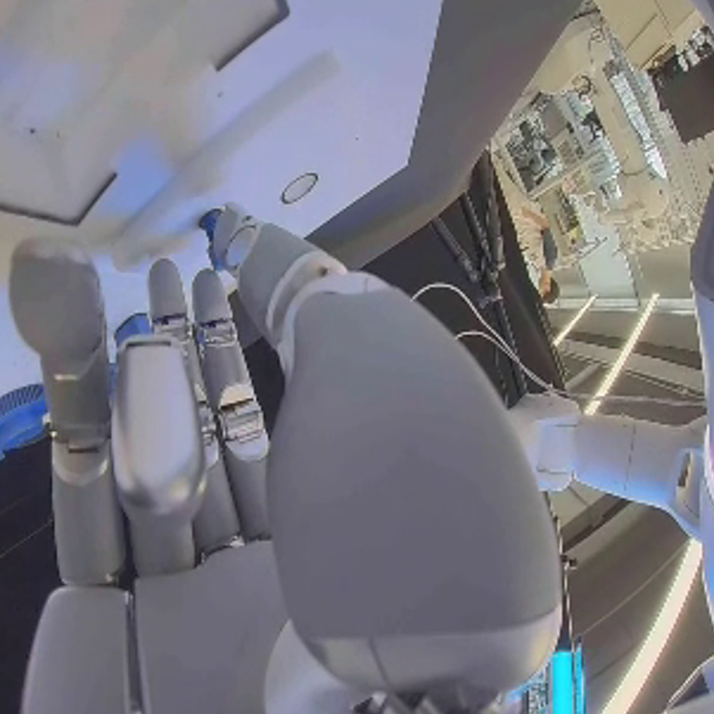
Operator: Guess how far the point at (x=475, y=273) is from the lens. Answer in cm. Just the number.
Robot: 69.2
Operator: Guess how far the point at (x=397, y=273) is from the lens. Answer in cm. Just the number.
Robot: 69.2
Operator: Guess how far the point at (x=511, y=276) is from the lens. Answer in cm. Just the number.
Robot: 137.6
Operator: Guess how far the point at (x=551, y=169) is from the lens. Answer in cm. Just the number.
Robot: 275.5
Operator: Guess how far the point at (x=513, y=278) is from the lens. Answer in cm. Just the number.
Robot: 138.0
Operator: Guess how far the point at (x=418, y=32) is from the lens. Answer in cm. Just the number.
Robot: 10.4
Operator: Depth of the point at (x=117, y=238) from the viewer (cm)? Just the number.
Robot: 9.7
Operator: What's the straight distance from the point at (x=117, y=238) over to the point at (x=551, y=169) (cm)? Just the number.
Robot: 368.1
